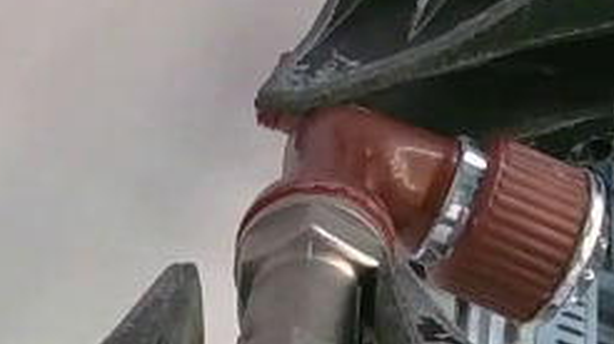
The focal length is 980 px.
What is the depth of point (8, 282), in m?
0.468
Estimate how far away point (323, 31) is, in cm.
23.3
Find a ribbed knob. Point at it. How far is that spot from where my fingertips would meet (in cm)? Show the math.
Where the fingertips would meet: at (287, 290), depth ≈ 14.9 cm
Ribbed knob: at (520, 243), depth ≈ 20.2 cm
Forward = object depth - fingertip depth = 20.2 - 14.9 = 5.3 cm
Right of the fingertips ≈ 4.8 cm
Down from the fingertips ≈ -0.3 cm
Distance = √(forward² + right² + down²) = √(5.3² + 4.8² + (-0.3)²) = 7.2 cm
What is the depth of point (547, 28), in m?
0.224
